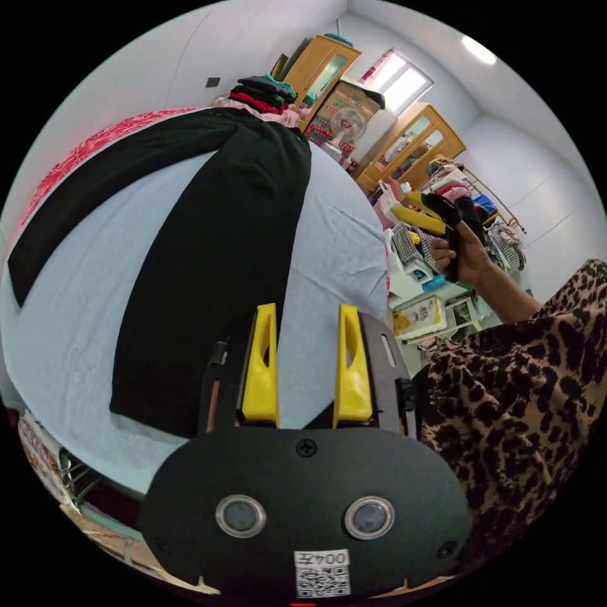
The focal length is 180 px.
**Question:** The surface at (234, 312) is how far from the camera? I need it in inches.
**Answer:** Approx. 9.6 in.

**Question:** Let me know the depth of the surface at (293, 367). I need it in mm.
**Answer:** Approx. 266 mm.

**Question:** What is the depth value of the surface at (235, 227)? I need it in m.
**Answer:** Approx. 0.293 m.

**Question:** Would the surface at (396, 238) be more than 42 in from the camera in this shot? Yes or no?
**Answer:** Yes.

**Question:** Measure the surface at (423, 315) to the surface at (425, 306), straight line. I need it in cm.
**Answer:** Approx. 8.3 cm.

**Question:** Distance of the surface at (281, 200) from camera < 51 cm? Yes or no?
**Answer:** Yes.

